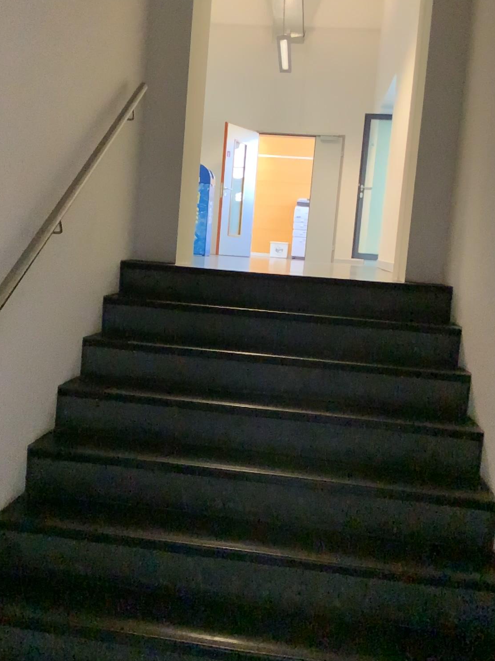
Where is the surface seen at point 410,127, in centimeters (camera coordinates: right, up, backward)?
(86, 106, -371)

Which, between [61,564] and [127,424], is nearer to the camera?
[61,564]

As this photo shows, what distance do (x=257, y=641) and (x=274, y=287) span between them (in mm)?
1833

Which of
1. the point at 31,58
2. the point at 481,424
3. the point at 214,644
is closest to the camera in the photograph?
the point at 214,644

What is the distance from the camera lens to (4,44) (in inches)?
80.0

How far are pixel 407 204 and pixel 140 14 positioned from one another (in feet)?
5.53

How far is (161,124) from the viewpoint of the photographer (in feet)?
12.5

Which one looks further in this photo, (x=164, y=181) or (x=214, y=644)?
(x=164, y=181)

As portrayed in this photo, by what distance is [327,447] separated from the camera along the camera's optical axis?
2734 mm

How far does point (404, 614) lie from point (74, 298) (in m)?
1.73

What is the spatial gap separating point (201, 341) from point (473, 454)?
125 centimetres

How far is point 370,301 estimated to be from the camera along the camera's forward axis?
11.1ft

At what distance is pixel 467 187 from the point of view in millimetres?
3239

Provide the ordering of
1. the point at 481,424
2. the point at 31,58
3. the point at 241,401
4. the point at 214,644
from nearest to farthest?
the point at 214,644 → the point at 31,58 → the point at 481,424 → the point at 241,401

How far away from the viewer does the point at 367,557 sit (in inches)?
91.5

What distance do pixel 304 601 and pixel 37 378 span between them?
1.22m

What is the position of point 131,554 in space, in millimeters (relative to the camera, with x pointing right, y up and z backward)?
(-378, -725, -2319)

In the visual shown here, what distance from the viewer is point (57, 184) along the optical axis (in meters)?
2.58

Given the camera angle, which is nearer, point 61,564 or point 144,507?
point 61,564

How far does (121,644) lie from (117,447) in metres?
0.80

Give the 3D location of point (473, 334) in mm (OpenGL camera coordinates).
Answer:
(922, -15, -2918)

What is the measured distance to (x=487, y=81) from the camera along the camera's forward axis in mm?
2941

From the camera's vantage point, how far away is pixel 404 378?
3062 millimetres
